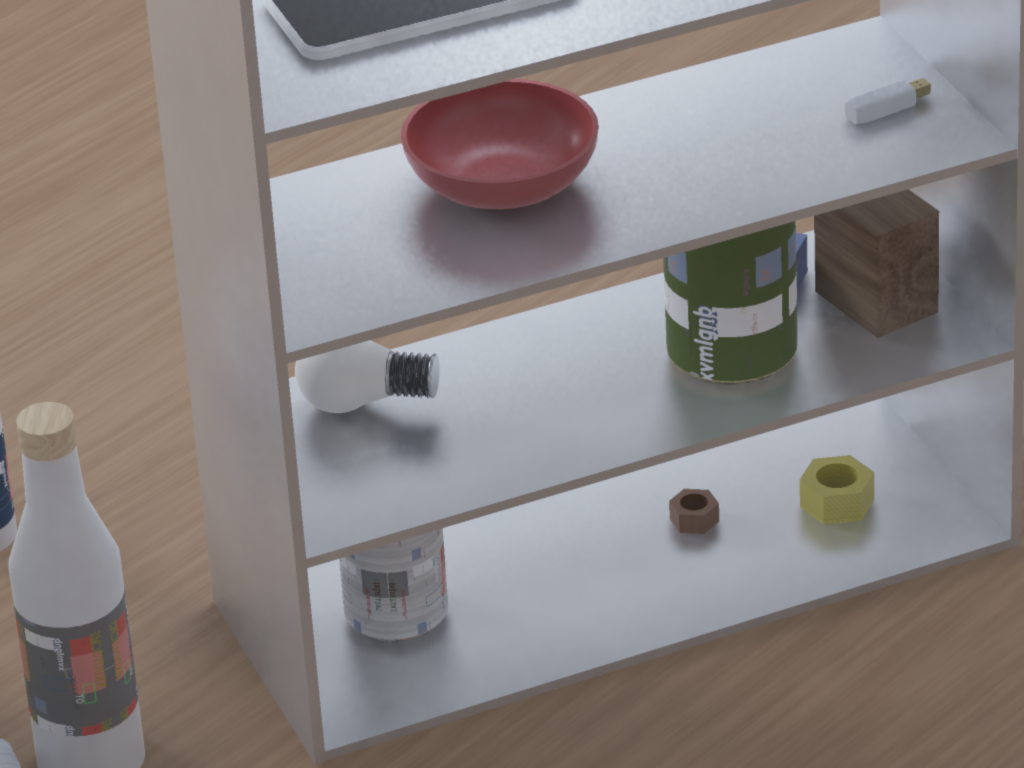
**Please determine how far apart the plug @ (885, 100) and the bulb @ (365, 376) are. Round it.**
Approx. 0.3 metres.

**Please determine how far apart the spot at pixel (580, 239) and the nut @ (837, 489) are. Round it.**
Approx. 0.3 metres.

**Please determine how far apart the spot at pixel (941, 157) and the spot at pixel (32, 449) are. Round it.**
Approx. 0.5 metres.

